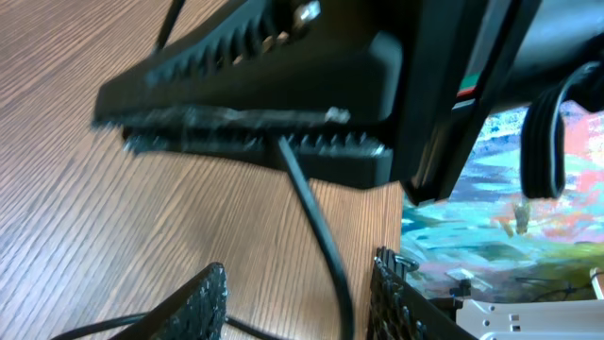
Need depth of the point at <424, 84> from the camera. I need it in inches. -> 2.5 inches
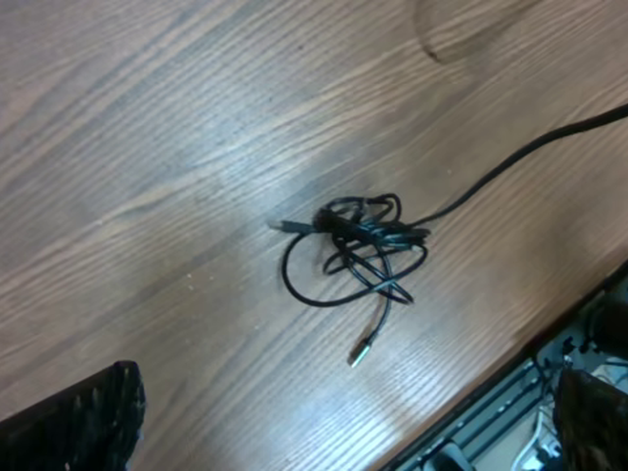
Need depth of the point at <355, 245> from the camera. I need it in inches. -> 17.0 inches
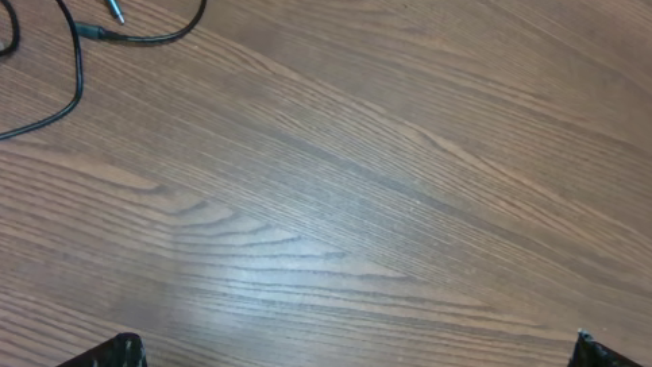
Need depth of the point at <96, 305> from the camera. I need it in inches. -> 14.5 inches
